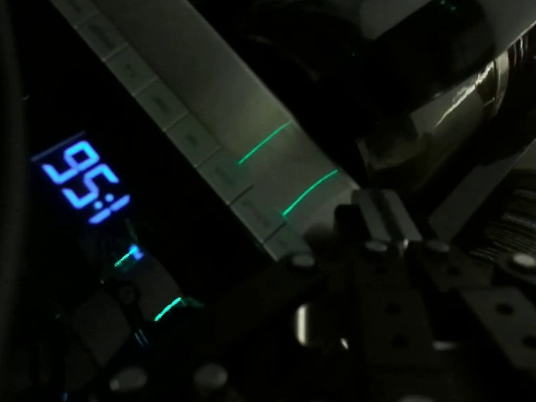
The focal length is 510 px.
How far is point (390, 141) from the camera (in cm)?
25.1
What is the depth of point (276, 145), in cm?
18.0
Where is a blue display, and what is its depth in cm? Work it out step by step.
Position in the image: (88, 182)
Edge pixels: (58, 145), (112, 213)
Apparent size = sqrt((112 - 58)^2 + (213 - 145)^2) = 87 px
Actual size: about 2.7 cm
Depth = focal length * actual size / apparent size = 510 * 2.7 / 87 = 15.8 cm
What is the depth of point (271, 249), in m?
0.161
